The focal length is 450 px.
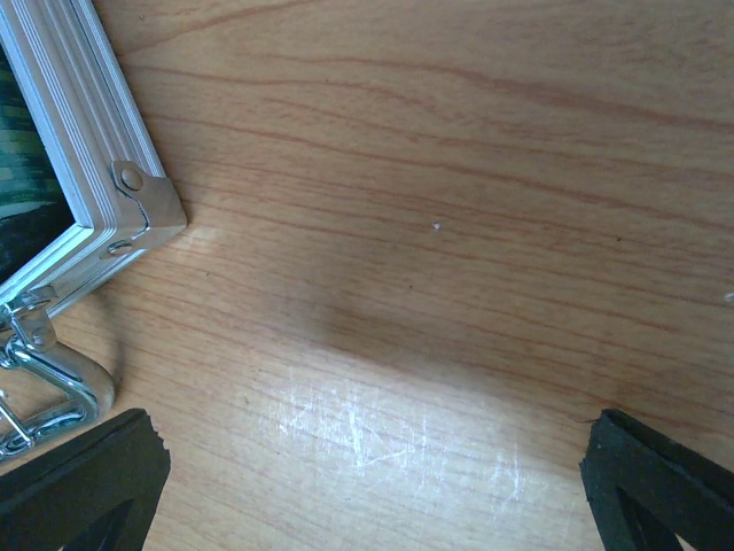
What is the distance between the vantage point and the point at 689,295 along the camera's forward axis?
0.288 ft

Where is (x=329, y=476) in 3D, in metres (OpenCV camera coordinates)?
(-0.011, 0.057, 0.125)

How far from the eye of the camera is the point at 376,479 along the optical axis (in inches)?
4.71

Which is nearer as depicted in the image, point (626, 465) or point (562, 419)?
point (626, 465)

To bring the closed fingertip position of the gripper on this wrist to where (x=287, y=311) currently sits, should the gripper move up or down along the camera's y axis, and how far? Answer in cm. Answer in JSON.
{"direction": "up", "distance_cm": 2.4}

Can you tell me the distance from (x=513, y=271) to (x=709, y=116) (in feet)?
0.151

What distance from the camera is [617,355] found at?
0.094 m

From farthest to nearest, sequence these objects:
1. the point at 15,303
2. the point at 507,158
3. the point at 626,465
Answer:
the point at 15,303, the point at 507,158, the point at 626,465

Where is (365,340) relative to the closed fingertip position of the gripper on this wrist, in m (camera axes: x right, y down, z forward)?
(-0.002, -0.017, 0.021)

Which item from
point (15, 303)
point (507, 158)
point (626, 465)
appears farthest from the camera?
point (15, 303)

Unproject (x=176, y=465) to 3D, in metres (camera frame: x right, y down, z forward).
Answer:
(-0.064, 0.063, 0.148)

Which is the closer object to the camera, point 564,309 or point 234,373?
point 564,309

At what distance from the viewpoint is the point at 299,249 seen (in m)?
0.120

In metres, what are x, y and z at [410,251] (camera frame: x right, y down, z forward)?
(0.010, -0.006, 0.109)

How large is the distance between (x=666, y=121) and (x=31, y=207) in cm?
14.1

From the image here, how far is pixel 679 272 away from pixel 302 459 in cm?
10.5

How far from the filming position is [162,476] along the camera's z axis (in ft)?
0.308

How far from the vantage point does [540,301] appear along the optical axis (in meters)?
0.099

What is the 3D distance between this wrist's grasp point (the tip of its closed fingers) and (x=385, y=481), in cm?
3.2

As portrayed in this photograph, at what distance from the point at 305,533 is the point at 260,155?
0.358 feet

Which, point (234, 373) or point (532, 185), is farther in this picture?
point (234, 373)

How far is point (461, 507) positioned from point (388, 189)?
0.081 meters

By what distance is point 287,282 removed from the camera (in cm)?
12.3

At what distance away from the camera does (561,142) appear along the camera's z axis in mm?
93

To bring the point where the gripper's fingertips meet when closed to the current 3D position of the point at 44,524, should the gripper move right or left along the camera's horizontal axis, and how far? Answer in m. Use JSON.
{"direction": "left", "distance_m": 0.046}

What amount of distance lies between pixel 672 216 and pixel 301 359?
0.093 meters

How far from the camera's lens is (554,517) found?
10.3 cm
